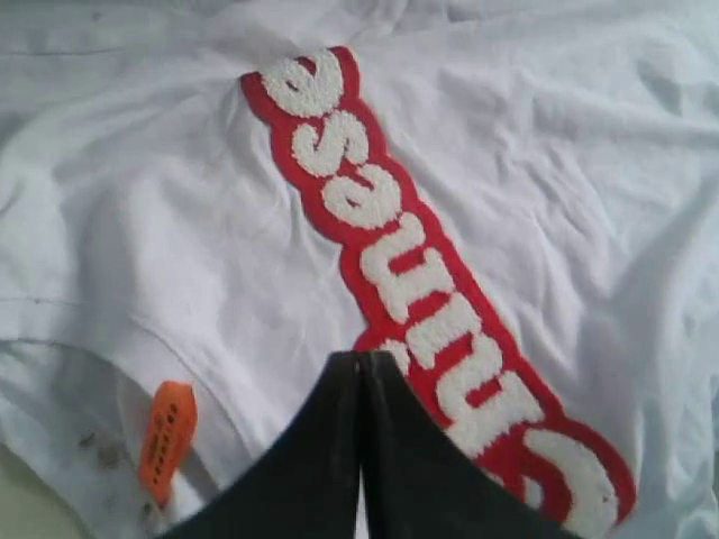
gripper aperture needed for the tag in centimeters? 1.8 cm
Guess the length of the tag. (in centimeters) 4.7 cm
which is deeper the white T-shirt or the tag The white T-shirt
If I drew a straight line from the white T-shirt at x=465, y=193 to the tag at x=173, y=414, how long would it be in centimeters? 20.1 cm
